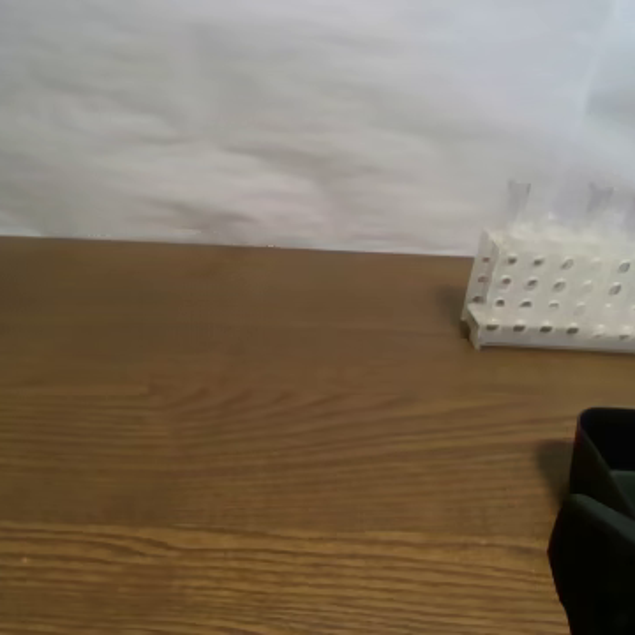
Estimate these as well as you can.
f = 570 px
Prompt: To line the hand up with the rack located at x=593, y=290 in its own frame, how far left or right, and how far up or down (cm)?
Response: 24 right, 10 down

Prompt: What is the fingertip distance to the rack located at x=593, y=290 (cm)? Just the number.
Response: 43

